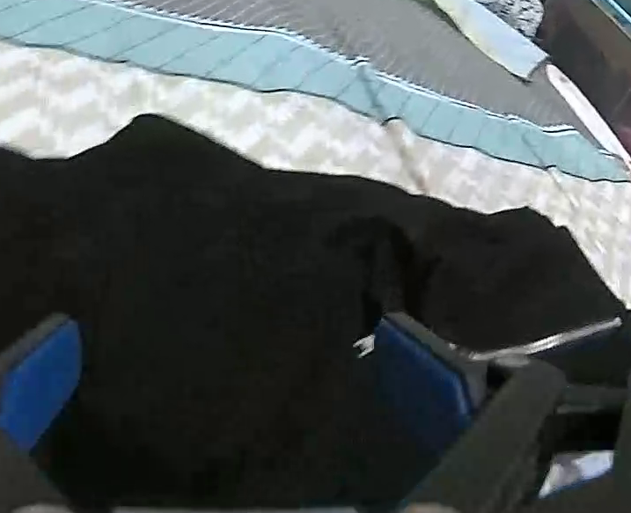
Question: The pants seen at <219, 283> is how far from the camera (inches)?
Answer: Around 11.0 inches.

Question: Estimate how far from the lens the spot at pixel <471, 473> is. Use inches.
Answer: It's 2.9 inches away.

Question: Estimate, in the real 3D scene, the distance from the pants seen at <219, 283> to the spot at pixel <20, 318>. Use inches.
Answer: The distance is about 3.6 inches.

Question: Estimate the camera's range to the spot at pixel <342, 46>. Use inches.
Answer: The depth is 22.8 inches.

